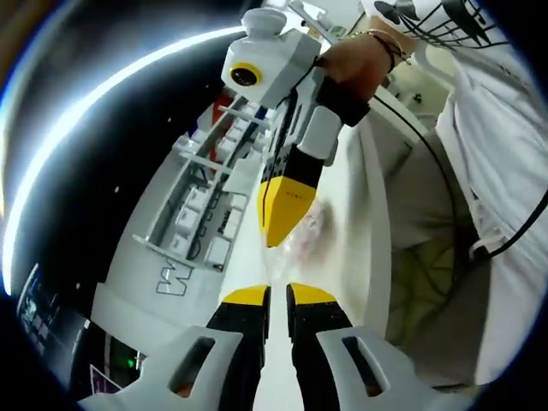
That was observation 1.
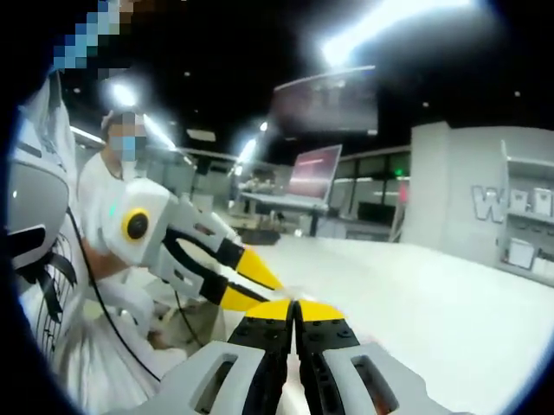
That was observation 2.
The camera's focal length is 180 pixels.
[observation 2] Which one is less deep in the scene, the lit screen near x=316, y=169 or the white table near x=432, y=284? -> white table
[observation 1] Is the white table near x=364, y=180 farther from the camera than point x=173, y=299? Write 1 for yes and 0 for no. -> 0
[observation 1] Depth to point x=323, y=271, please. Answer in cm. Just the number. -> 15.0
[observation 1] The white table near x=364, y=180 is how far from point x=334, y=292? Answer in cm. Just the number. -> 9.4
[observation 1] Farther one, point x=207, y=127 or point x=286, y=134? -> point x=207, y=127
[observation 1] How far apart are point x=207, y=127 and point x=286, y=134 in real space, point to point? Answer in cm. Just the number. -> 443.4
